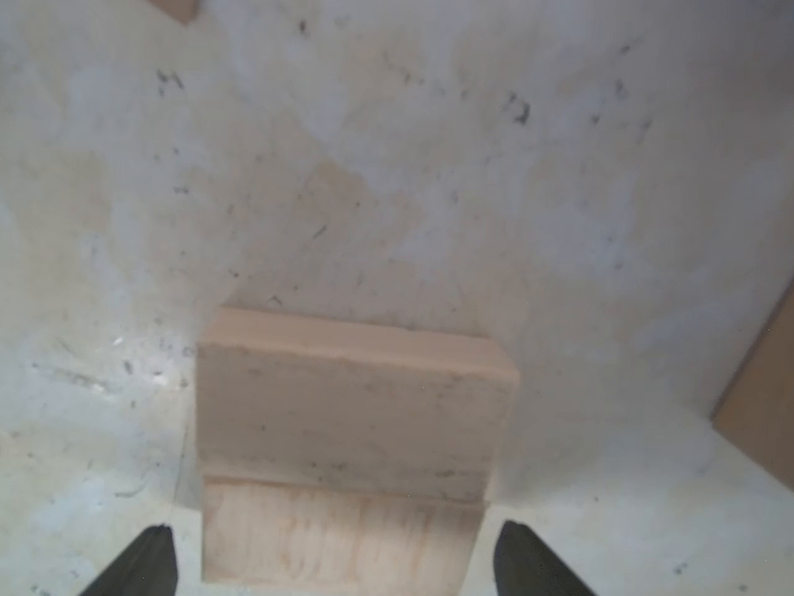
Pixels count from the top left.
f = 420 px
Quick one: lateral offset from the jaws to the pale wooden block @ column 386, row 546 (m)?
right 0.01 m
Across and up/down, how far is the pale wooden rectangle @ column 332, row 404 from where the TCP is pointing (m)?
left 0.00 m, up 0.04 m
